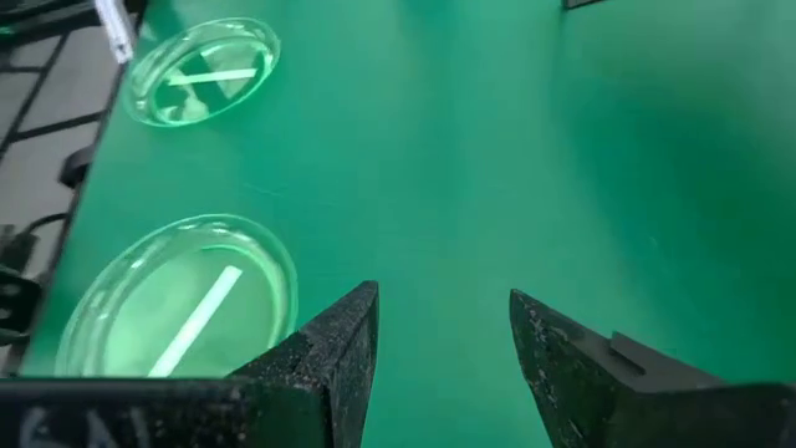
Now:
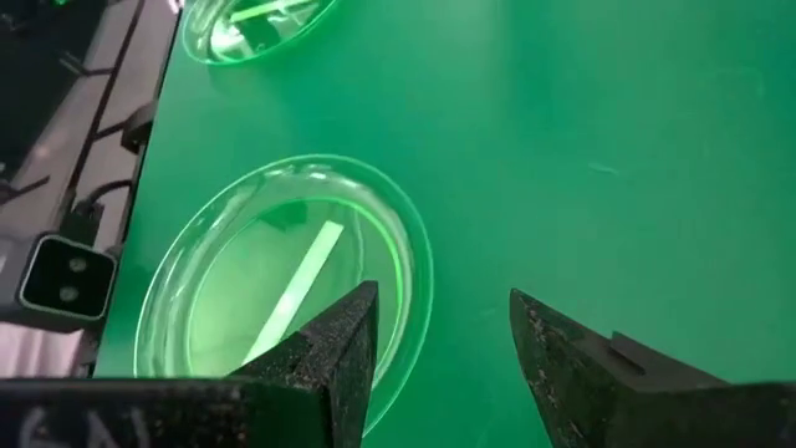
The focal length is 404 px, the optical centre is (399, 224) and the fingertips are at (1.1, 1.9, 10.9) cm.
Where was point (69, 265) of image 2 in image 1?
[3, 289]
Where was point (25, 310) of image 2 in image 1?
out of view
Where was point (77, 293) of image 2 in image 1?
[10, 313]
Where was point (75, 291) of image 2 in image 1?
[8, 312]
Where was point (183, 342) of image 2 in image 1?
[102, 360]
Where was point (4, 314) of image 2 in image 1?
out of view
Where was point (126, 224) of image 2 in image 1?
[56, 255]
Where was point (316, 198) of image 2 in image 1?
[219, 249]
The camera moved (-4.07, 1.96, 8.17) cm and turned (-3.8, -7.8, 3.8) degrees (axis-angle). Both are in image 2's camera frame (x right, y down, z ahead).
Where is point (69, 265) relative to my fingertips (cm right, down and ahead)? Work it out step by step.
Match in image 1: (3, 289)
Lens distortion: small
Corrected for the turn = (3, 289) rotated by (3.8, 7.8, -3.8) degrees = (105, 277)
Parallax in x = 105 - 69 = 36 px
Pixels from centre = 105 - 399 = -294 px
Depth = (focal length × move right - pixels from centre × move ahead) / parallax = (404 × (-4.07) - (-294) × 8.17) / 36 = (-1644.28 - (-2401.98)) / 36 = 757.7 / 36 = 21.0 cm
Right of the camera ≈ -17.4 cm
Down from the camera ≈ 2.2 cm
From the fingertips = (right, down, depth) - fingertips = (-17.4, 2.2, 21.0) - (1.1, 1.9, 10.9) = (-18.5, 0.3, 10.1) cm
Between the fingers? no
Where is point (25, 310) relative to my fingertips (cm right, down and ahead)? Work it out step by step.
Match in image 1: out of view, so can't triangulate
Depth by eye ≈ 19.4 cm
Right of the camera ≈ -18.2 cm
Down from the camera ≈ 4.2 cm
From the fingertips = (right, down, depth) - fingertips = (-18.2, 4.2, 19.4) - (1.1, 1.9, 10.9) = (-19.3, 2.3, 8.5) cm
Between the fingers? no
